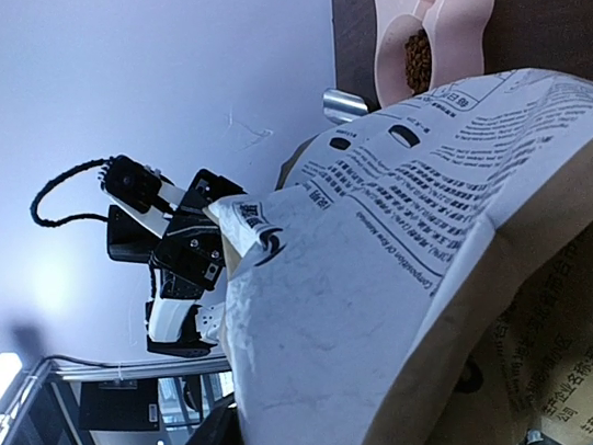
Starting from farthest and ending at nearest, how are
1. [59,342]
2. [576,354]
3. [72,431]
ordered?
[72,431] > [59,342] > [576,354]

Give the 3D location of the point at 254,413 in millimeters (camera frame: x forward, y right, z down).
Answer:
(75, -9, 42)

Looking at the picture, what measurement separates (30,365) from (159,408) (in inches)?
14.00

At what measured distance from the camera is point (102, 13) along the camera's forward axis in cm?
62.1

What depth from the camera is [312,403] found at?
0.07m

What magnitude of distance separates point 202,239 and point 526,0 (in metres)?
0.35

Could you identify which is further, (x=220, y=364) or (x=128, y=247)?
(x=220, y=364)

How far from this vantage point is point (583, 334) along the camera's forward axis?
8.8cm

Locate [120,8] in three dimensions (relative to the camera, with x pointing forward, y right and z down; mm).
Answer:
(630, -372, -446)

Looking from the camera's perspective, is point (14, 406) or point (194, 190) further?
point (14, 406)

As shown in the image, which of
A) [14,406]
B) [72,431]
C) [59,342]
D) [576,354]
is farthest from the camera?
[72,431]

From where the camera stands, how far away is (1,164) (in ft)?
2.04

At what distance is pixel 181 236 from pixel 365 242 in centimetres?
23.3

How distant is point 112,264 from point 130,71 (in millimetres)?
404

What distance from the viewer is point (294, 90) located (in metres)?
0.75

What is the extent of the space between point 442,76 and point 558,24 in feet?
0.41

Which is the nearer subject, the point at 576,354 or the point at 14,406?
the point at 576,354

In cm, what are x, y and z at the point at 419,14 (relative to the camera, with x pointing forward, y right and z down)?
(33.2, 12.7, -21.7)

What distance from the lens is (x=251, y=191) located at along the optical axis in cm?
77.4

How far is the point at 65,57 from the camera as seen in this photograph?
2.031 ft

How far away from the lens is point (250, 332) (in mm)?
92

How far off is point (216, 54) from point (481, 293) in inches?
29.97

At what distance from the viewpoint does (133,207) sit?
30.0 centimetres
